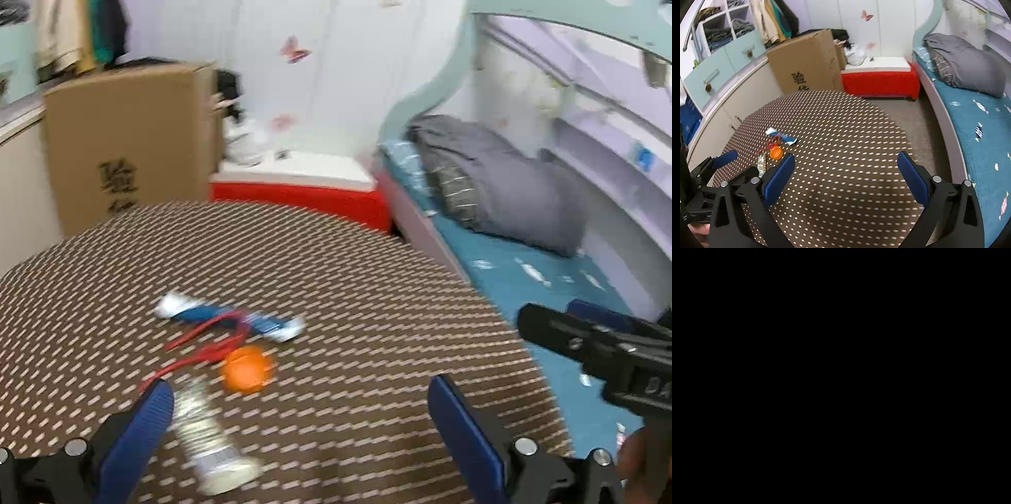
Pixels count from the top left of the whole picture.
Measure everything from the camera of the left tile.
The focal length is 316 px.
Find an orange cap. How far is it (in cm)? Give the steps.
Pixel: (246, 369)
Endpoints: (227, 389), (264, 352)
Apparent size = √((264 - 227)² + (389 - 352)²) = 52 px
Real size ≈ 3.6 cm
Distance = focal length · real size / apparent size = 316 · 3.6 / 52 = 21.9 cm
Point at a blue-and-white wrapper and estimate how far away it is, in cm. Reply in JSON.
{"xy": [200, 312], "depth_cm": 22.6}
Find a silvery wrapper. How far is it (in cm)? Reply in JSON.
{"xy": [207, 436], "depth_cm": 16.5}
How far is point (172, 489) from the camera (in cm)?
14.3
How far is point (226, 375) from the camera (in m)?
0.199
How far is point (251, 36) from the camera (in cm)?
101.1
